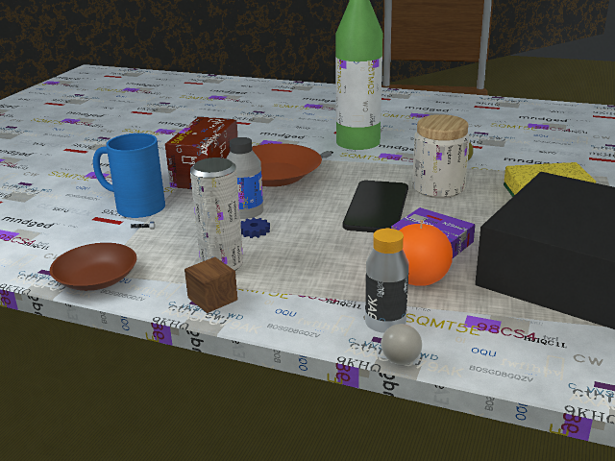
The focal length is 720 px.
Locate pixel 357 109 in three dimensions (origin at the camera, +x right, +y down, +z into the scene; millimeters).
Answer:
(83, -200, 1186)

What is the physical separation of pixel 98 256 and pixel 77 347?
4.709ft

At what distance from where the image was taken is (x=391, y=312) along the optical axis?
744mm

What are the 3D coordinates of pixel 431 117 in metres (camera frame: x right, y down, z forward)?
(0.179, -0.163, 1.041)

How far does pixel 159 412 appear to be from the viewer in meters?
1.947

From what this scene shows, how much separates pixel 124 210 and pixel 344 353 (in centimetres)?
43.7

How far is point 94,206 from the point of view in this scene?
3.434 feet

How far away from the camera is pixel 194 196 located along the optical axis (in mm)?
828

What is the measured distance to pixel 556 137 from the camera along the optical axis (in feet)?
4.079

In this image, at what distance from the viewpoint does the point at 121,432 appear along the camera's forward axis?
74.07 inches

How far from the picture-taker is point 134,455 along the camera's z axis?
5.931 feet

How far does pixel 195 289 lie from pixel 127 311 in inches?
3.23

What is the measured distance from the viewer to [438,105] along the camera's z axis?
1417 mm

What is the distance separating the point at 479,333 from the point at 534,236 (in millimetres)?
121

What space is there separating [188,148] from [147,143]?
6.4 centimetres

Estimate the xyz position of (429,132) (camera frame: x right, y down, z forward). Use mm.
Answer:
(168, -136, 1000)

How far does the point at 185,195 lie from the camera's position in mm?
1073

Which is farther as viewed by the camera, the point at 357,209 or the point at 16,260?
the point at 357,209

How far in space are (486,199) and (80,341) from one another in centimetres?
159.8
